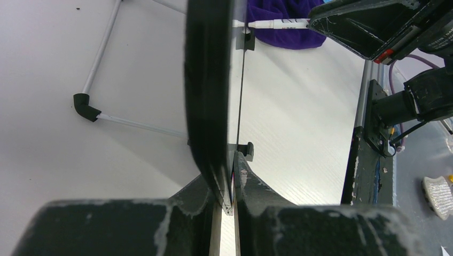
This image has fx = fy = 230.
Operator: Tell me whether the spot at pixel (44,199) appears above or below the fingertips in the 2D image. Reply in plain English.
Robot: The spot at pixel (44,199) appears below the fingertips in the 2D image.
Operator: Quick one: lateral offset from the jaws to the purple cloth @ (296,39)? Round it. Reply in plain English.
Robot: To be in line with the purple cloth @ (296,39), the fingertips should slide 0.12 metres to the right.
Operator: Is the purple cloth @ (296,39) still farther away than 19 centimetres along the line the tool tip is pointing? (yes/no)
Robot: yes
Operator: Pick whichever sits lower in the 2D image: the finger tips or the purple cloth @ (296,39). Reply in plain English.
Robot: The finger tips are lower in the 2D image.
